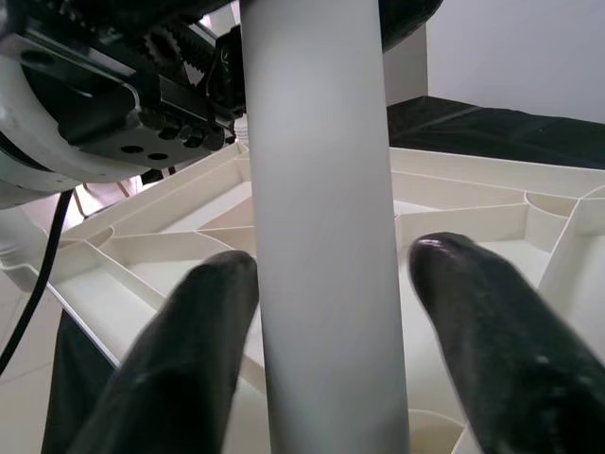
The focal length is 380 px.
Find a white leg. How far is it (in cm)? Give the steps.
Pixel: (312, 51)
Edges: (257, 231), (392, 221)
Size in the image = sqrt((392 - 257)^2 + (231 - 221)^2) = 135 px
Physical size: about 3.1 cm
Distance from the camera = focal length * physical size / size in the image = 380 * 3.1 / 135 = 8.7 cm
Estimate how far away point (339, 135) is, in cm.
8.1
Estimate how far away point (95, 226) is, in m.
0.38
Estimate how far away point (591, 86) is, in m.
0.45
